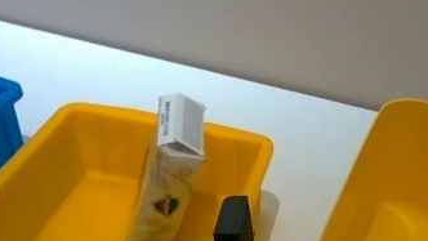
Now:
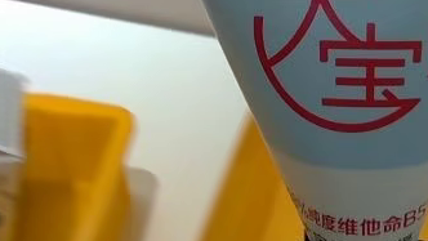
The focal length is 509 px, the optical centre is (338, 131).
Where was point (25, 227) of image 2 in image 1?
[183, 222]
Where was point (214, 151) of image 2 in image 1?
[323, 184]
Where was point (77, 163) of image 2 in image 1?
[224, 179]
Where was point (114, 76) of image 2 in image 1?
[248, 122]
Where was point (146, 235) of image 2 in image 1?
[269, 240]
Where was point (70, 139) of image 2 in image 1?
[223, 159]
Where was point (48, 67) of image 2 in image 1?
hidden
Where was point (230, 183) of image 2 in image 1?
[351, 185]
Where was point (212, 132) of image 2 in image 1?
[322, 169]
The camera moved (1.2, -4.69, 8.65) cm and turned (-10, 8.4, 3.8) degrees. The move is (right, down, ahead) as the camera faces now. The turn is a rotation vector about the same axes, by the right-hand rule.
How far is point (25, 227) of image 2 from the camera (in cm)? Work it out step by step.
Same point in image 1: (183, 222)
Lens distortion: too large to triangulate
Depth: about 31.9 cm
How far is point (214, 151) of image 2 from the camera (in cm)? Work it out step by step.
Same point in image 1: (323, 184)
Lens distortion: small
Without the rotation = (323, 184) rotated by (10, -8.4, -3.8) degrees = (248, 98)
Shift in y = 98 - 151 = -53 px
Pixels from centre = 98 - 131 = -33 px
Depth = (focal length * move down - pixels from centre * move ahead) / shift = (509 * (-4.69) - (-33) * 8.65) / (-53) = (-2387.21 - (-285.45)) / (-53) = -2101.76 / (-53) = 39.7 cm
